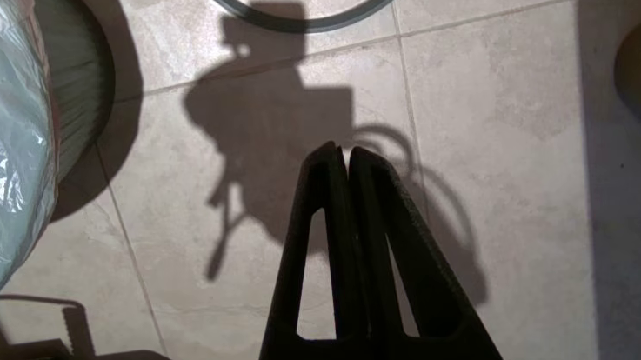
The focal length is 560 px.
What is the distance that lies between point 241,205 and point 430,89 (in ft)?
0.72

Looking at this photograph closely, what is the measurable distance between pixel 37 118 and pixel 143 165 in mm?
282

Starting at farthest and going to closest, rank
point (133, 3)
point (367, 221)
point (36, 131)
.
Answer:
point (133, 3) → point (36, 131) → point (367, 221)

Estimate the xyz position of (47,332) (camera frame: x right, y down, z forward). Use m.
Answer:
(-0.285, 0.160, 0.575)

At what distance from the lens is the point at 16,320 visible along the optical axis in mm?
567

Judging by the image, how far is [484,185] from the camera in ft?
1.93

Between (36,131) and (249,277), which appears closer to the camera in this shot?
(36,131)

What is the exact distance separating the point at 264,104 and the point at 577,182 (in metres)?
0.34

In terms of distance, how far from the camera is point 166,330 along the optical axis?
589 mm

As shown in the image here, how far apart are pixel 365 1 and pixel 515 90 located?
0.17 meters

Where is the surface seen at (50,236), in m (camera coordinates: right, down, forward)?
(-0.269, 0.056, 0.549)

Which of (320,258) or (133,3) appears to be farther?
(320,258)

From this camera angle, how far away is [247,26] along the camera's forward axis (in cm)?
51.7

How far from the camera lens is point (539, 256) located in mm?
618

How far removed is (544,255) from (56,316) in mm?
523

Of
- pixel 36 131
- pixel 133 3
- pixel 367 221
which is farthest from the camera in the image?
pixel 133 3

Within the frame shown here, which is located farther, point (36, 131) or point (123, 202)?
point (123, 202)

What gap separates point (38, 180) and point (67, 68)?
5.21 inches

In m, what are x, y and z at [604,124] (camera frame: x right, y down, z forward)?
(0.294, -0.057, 0.585)

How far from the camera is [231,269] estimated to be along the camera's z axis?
1.901 ft

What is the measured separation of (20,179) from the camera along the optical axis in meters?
0.26

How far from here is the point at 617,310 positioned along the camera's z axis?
64.8 centimetres

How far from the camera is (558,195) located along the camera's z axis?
60.1cm
